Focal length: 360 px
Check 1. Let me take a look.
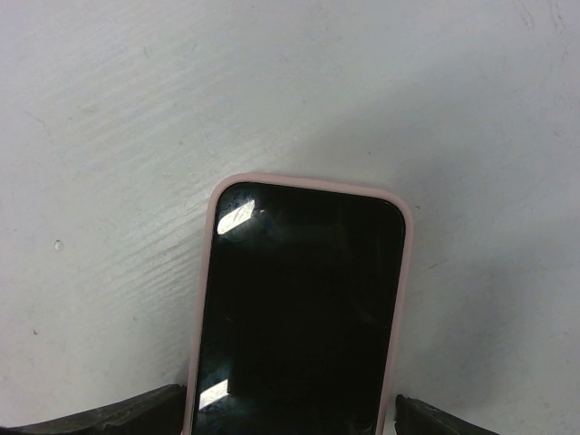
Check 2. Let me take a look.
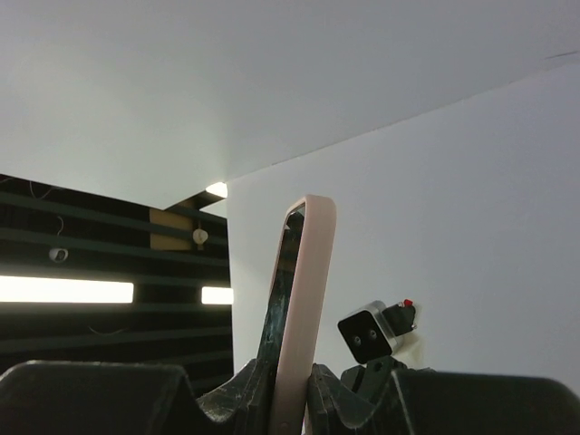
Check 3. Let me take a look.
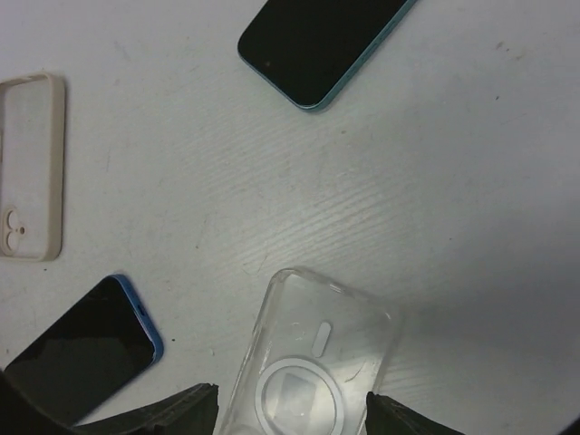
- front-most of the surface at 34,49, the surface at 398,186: surface at 398,186
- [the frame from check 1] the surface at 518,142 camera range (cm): 12.2
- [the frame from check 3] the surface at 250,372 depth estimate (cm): 24.8
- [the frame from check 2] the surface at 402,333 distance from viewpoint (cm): 25.2
